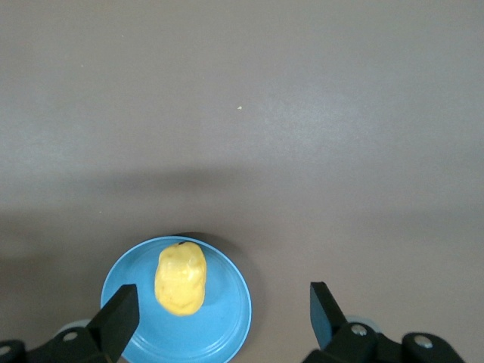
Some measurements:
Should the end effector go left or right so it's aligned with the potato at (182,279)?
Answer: The potato at (182,279)? left.
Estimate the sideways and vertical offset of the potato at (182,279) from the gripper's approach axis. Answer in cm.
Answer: It's 5.8 centimetres to the left and 7.2 centimetres down.
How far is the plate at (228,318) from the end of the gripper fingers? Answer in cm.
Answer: My estimate: 25.9 centimetres.
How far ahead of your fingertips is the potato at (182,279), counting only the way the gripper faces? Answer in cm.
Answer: Something like 16.8 centimetres.
